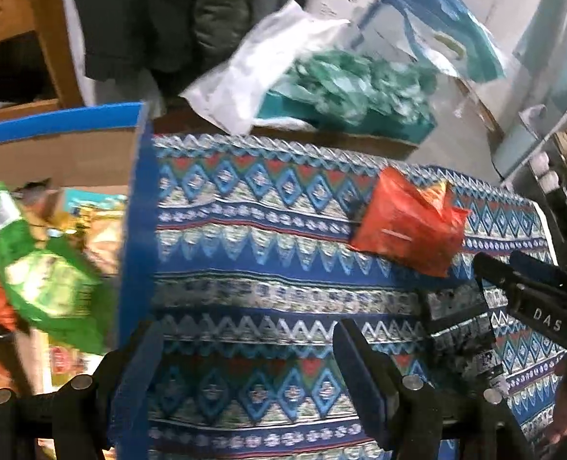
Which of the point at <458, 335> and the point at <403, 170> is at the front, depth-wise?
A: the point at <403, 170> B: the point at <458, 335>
B
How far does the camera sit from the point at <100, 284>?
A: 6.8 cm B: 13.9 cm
B
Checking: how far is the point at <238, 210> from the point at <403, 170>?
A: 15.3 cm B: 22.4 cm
B
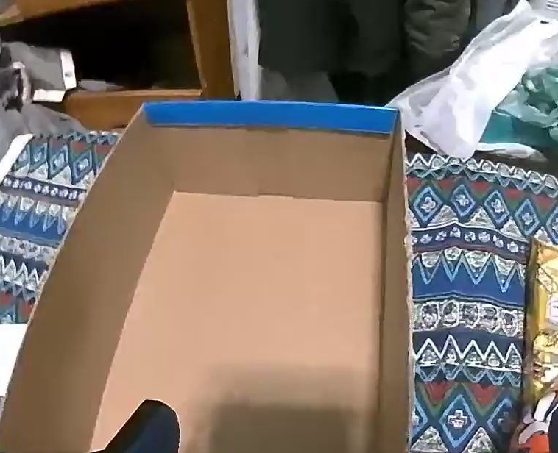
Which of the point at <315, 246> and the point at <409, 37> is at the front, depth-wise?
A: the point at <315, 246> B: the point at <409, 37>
A
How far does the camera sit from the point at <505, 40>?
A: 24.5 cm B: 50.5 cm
B
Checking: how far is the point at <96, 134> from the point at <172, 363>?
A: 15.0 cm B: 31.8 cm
B
